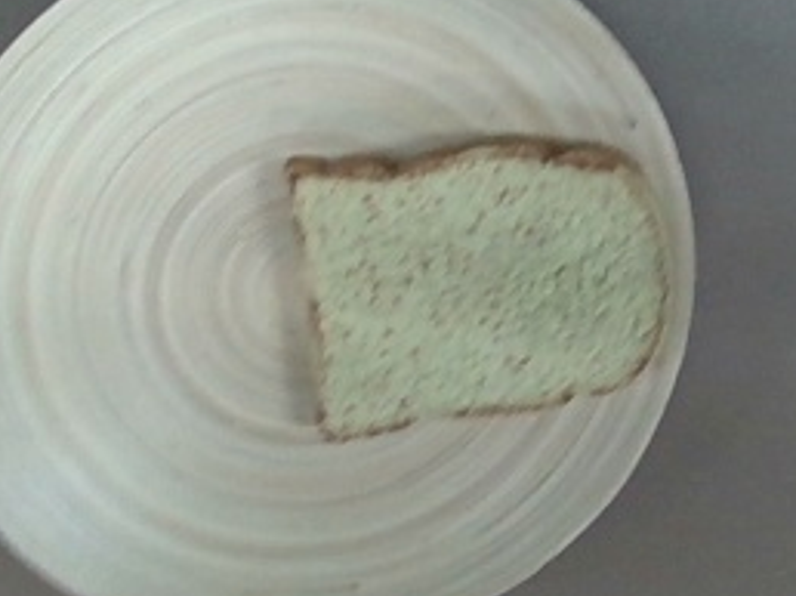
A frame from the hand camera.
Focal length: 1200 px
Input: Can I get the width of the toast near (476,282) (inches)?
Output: Roughly 5.7 inches
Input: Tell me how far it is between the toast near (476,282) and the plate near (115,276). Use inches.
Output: Roughly 5.6 inches
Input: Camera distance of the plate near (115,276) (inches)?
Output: Roughly 18.5 inches
